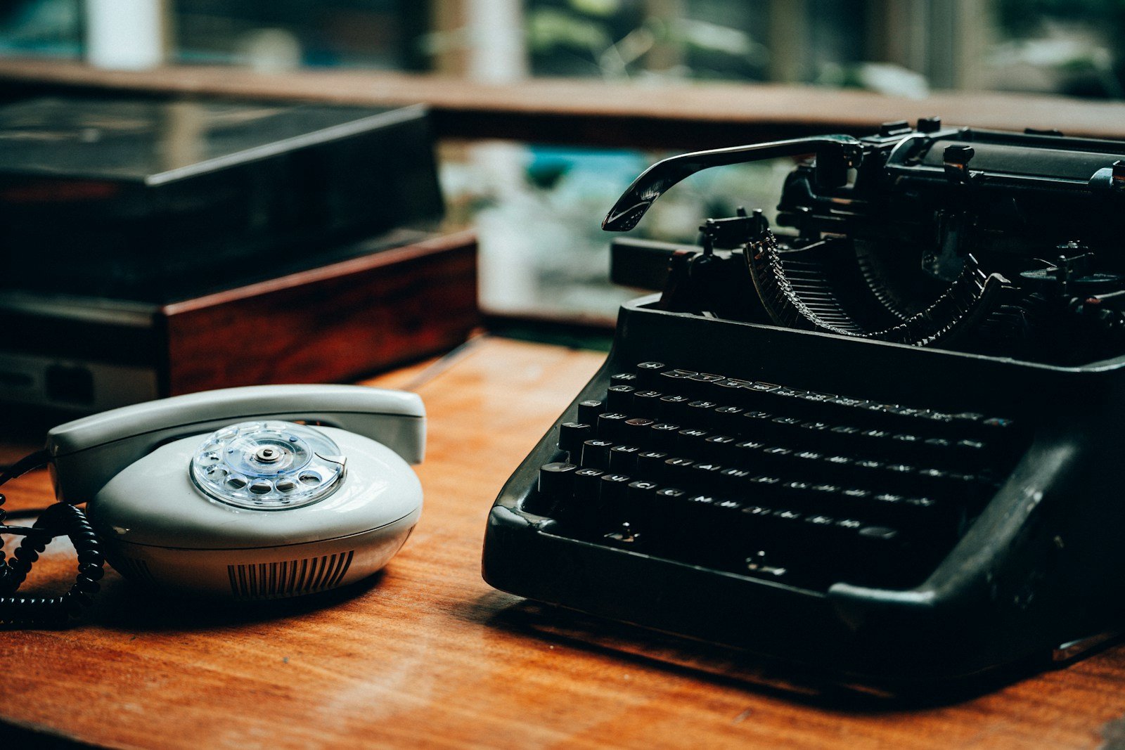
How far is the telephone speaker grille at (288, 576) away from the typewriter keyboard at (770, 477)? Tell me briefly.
My estimate is 26.4 cm.
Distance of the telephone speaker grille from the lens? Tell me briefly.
96.6 cm, roughly.
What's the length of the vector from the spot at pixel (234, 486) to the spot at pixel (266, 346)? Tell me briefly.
They're about 34.4 cm apart.
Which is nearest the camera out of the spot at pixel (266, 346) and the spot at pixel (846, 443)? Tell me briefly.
Closer: the spot at pixel (846, 443)
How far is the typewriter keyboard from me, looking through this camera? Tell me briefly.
I'd say 93.7 cm.
